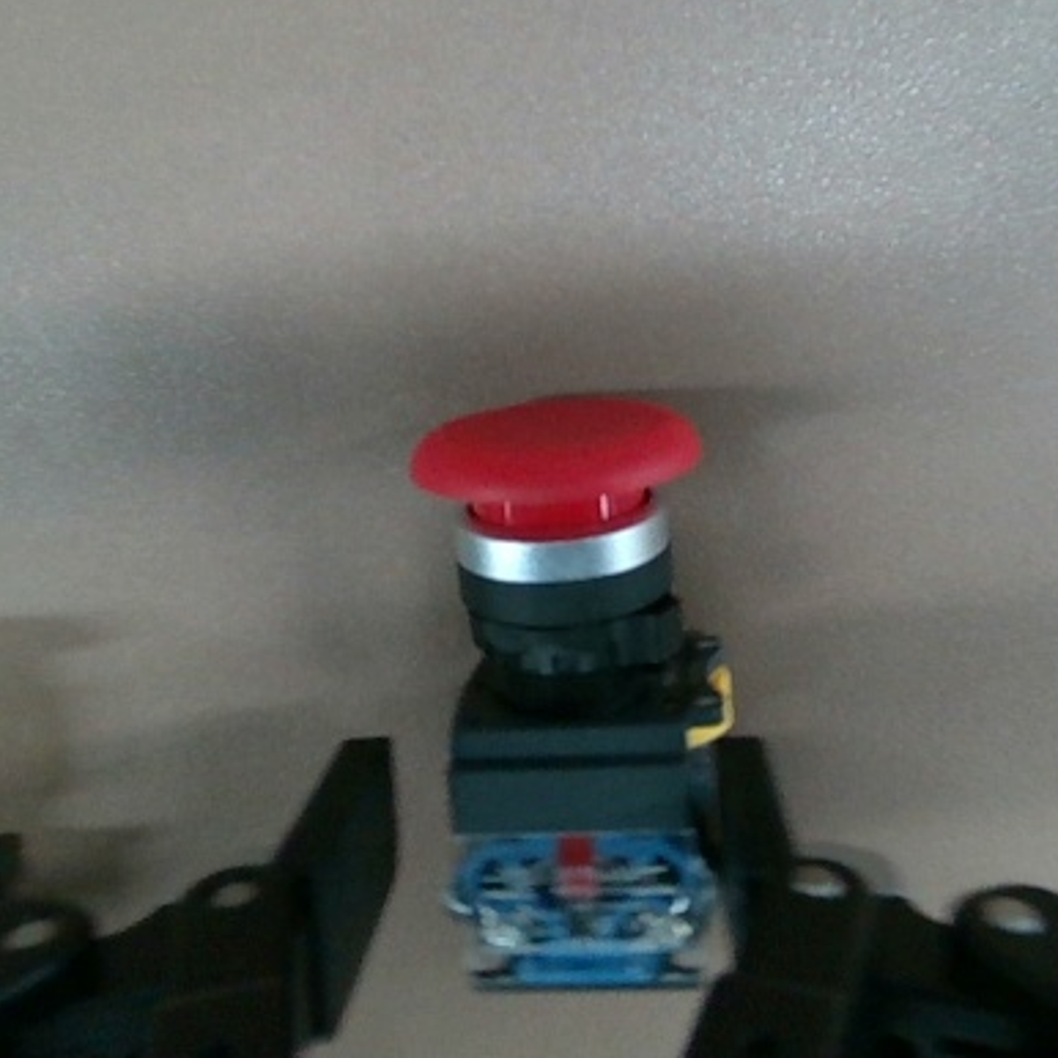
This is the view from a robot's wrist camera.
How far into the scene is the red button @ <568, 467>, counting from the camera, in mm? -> Roughly 144 mm
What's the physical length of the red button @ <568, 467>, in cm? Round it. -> Roughly 4 cm
